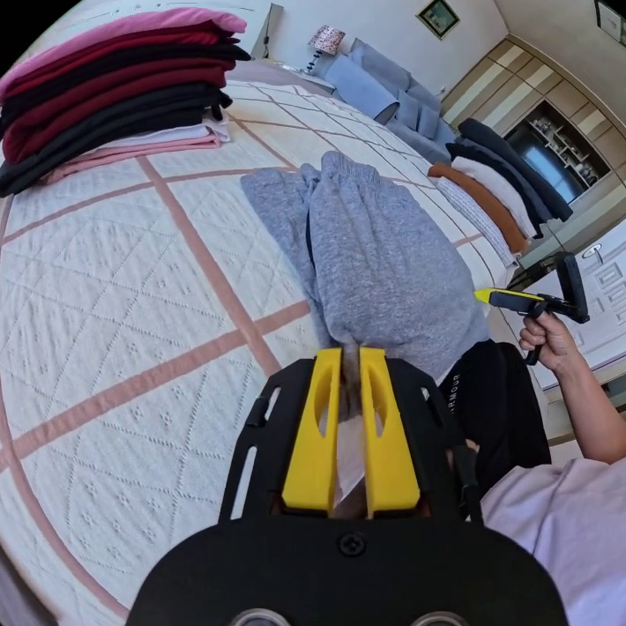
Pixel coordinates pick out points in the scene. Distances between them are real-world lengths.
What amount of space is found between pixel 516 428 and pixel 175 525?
52.8 centimetres

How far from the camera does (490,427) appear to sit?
0.314m

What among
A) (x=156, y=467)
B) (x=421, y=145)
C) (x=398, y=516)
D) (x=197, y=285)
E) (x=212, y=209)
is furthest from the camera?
(x=421, y=145)

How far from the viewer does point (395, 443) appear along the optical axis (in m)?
0.069

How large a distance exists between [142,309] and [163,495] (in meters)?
0.118

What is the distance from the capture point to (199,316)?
0.547 ft

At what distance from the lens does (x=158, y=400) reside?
0.127 m

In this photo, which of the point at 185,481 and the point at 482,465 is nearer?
the point at 185,481

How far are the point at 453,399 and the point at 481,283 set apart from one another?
0.829 feet

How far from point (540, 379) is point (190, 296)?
285.7cm

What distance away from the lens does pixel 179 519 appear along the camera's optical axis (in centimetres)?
9.4

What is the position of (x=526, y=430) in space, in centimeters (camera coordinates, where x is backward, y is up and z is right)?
(-32.8, -21.5, 41.9)

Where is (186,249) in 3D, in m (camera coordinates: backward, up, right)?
(-0.192, 0.055, -0.105)

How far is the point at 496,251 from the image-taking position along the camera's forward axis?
0.592m

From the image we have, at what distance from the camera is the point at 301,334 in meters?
0.194

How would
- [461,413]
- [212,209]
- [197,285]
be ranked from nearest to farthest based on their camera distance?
[197,285], [212,209], [461,413]

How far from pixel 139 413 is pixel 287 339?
11.4cm

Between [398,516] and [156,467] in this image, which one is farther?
[156,467]

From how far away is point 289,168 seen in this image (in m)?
0.333

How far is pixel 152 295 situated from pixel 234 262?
71 millimetres

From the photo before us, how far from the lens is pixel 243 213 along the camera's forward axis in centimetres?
24.2

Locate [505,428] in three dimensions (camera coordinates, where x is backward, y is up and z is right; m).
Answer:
(-0.318, -0.193, 0.341)

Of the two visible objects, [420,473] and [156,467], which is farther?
[156,467]
